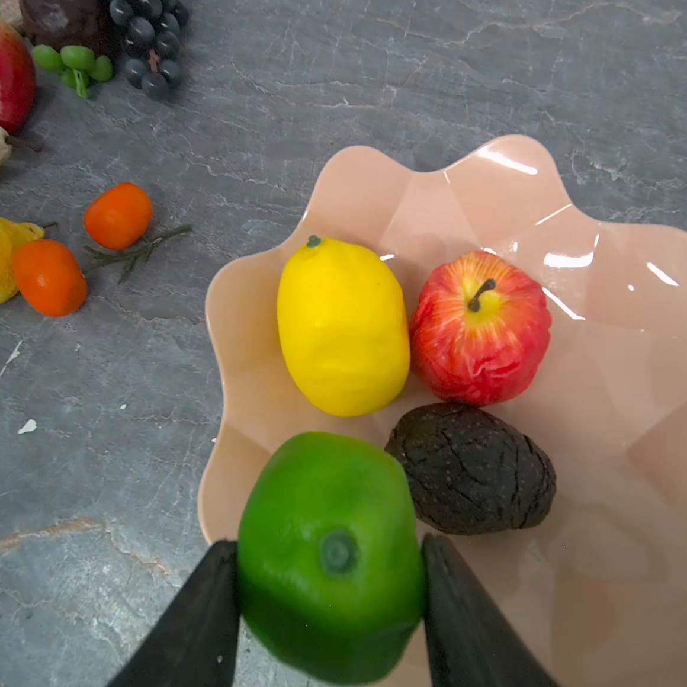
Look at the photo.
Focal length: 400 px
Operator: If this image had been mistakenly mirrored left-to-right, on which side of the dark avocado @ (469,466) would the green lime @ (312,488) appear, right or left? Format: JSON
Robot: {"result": "right"}
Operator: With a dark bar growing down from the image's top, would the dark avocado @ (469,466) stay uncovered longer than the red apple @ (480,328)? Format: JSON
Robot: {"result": "yes"}
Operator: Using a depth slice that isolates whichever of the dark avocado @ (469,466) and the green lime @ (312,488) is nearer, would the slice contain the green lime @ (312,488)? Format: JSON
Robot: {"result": "yes"}
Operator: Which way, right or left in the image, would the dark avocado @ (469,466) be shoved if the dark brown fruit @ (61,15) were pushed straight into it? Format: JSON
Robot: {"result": "right"}
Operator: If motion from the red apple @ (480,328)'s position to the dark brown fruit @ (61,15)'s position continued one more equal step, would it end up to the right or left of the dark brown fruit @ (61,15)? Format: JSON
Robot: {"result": "left"}
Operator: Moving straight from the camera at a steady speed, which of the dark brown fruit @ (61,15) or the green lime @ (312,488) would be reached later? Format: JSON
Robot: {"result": "the dark brown fruit"}
